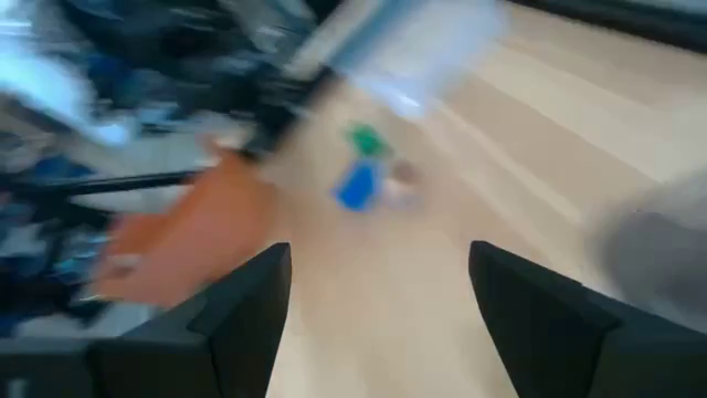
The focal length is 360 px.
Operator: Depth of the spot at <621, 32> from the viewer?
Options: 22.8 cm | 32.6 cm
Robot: 32.6 cm
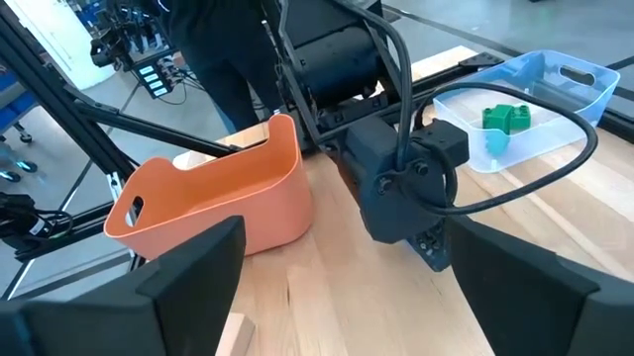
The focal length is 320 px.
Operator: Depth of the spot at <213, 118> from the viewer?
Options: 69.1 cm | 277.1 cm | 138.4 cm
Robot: 277.1 cm
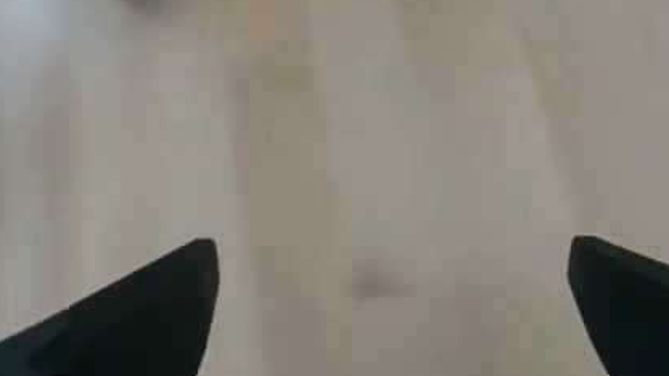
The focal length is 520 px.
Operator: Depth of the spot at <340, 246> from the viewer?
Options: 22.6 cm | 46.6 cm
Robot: 22.6 cm
